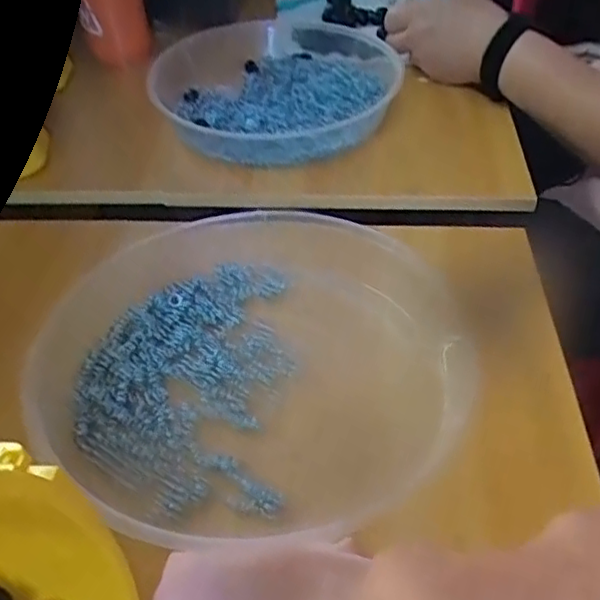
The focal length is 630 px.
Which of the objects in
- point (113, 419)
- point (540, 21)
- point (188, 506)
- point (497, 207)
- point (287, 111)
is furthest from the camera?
point (540, 21)

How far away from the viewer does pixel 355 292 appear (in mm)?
411

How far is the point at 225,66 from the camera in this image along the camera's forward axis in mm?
655

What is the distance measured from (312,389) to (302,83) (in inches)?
13.87

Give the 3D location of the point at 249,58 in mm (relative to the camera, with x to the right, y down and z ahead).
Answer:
(-51, -247, 653)

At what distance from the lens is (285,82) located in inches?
23.67

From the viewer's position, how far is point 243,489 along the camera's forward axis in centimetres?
30.6

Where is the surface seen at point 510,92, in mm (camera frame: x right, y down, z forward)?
(189, -187, 568)

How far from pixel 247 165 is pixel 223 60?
0.597 feet

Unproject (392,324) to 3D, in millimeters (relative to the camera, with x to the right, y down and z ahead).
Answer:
(58, 15, 394)

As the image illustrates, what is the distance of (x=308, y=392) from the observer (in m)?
0.352

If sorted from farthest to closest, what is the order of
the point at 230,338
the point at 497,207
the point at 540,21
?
the point at 540,21 > the point at 497,207 > the point at 230,338

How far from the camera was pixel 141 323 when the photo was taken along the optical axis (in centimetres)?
38.9

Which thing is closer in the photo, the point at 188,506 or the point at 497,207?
the point at 188,506

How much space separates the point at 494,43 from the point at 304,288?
11.84 inches

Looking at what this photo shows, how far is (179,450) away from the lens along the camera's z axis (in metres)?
0.323

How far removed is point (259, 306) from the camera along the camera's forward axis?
1.313ft

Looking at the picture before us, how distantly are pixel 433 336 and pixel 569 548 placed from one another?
0.573ft

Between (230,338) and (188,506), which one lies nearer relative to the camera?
(188,506)

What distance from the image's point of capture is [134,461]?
1.045ft

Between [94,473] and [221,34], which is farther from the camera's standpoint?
[221,34]

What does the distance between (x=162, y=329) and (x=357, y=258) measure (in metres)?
0.134

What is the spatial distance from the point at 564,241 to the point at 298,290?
0.969 ft
